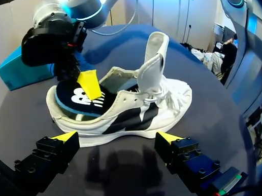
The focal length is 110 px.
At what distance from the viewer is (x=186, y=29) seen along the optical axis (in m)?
1.806

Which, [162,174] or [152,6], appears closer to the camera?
[162,174]

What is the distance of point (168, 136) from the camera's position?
3.80 inches

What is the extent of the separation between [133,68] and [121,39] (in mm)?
294

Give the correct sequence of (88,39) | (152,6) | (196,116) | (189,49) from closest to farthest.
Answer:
(196,116) < (88,39) < (152,6) < (189,49)

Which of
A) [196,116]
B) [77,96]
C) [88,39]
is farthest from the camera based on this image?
[88,39]

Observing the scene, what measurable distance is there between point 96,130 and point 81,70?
0.283 feet

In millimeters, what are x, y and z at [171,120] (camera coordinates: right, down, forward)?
(73, 41, 179)

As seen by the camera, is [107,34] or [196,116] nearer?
[196,116]

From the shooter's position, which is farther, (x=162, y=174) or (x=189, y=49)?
(x=189, y=49)

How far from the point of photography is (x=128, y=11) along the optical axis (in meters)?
1.529

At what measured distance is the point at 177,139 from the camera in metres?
0.085

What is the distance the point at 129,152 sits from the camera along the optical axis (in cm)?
18.5

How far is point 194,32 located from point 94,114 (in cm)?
277.9

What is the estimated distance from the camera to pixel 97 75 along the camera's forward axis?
0.325 meters

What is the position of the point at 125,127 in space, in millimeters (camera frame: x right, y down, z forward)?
(-7, 45, 156)

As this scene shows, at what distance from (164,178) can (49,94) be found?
236mm

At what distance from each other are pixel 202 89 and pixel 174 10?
218.5cm

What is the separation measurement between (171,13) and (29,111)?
8.082 feet

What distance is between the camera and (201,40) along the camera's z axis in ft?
6.464

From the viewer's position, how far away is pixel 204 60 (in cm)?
170.1

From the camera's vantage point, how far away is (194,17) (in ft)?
5.054

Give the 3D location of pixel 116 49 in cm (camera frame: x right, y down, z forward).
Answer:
(-6.1, -21.8, 44.3)
